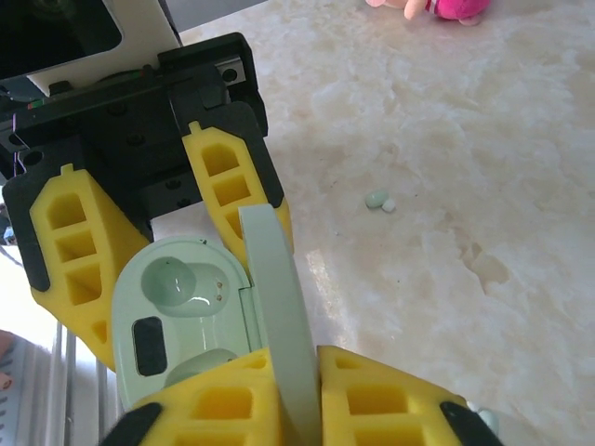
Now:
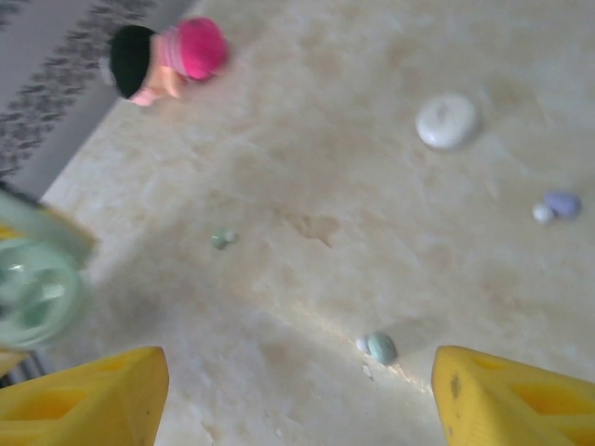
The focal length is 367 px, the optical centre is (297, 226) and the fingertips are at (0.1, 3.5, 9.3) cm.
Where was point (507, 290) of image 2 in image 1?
out of view
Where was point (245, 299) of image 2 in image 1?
[369, 275]
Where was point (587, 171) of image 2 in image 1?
out of view
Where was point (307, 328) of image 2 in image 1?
[416, 350]
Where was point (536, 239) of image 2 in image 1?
out of view
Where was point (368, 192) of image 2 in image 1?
[560, 273]
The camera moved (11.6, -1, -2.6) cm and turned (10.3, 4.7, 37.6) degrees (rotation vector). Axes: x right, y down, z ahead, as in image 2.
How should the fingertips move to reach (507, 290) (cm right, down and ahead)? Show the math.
Same point in image 1: out of view, so can't triangulate
Depth by eye ≈ 24.4 cm
Right of the camera = (x - centre x) * depth / focal length = (507 - 297) * 24.4 / 367 = 14.0 cm
Down from the camera = (y - centre y) * depth / focal length = (290 - 226) * 24.4 / 367 = 4.3 cm
From the fingertips = (right, down, depth) - fingertips = (14.0, 4.3, 24.4) - (0.1, 3.5, 9.3) = (13.9, 0.8, 15.1) cm
Is that point where the fingertips would close? no
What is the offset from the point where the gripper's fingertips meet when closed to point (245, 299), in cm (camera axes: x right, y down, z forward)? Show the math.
Same point in image 1: (369, 275)
Lens distortion: small
Without the rotation = (369, 275) rotated by (-10.3, -4.7, -37.6) degrees = (378, 292)
Parallax in x = 378 - 245 = 133 px
Pixels from centre = 378 - 297 = 81 px
Depth = (focal length * move right - pixels from centre * move ahead) / parallax = (367 * 11.6 - 81 * (-2.6)) / 133 = (4257.2 - (-210.6)) / 133 = 4467.8 / 133 = 33.6 cm
Right of the camera = (x - centre x) * depth / focal length = (245 - 297) * 33.6 / 367 = -4.8 cm
Down from the camera = (y - centre y) * depth / focal length = (299 - 226) * 33.6 / 367 = 6.7 cm
From the fingertips = (right, down, depth) - fingertips = (-4.8, 6.7, 33.6) - (0.1, 3.5, 9.3) = (-4.9, 3.2, 24.3) cm
Is that point where the fingertips would close? no
